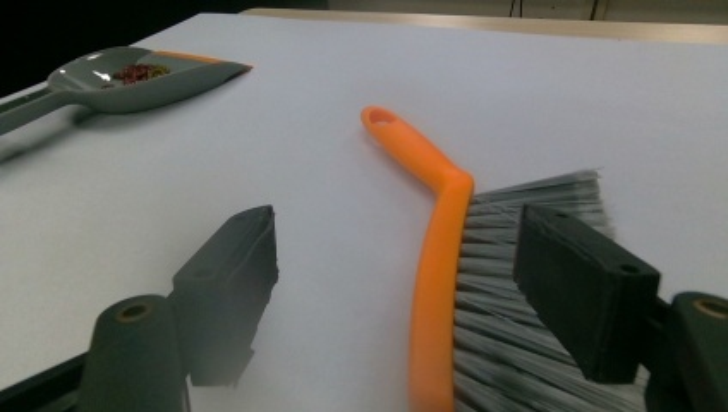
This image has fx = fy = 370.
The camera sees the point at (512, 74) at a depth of 297 millimeters.
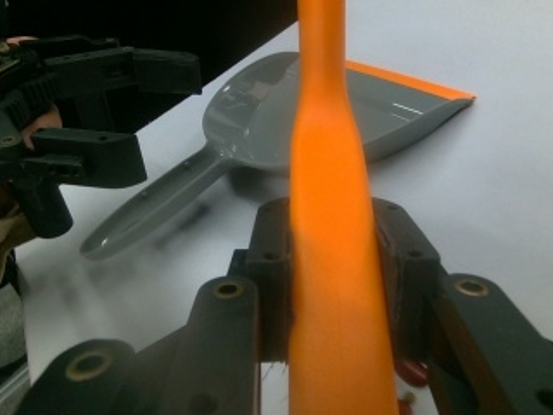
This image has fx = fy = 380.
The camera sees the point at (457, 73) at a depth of 266 millimeters.
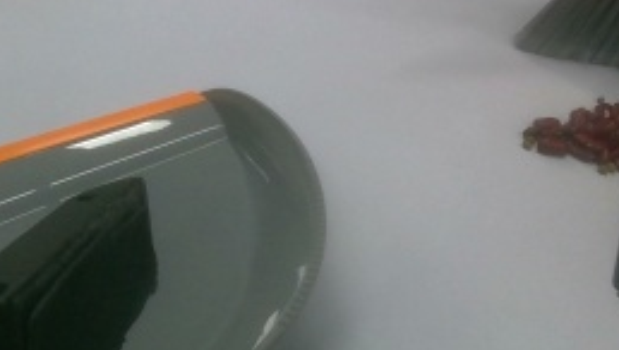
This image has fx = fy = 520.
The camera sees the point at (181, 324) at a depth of 170 millimeters.
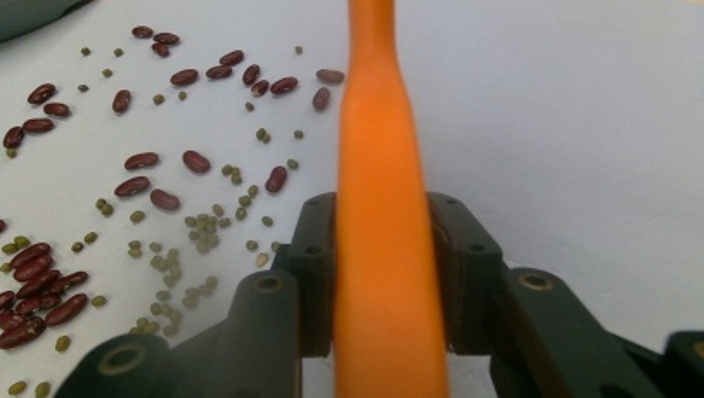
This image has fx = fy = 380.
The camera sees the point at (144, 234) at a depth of 166 millimeters.
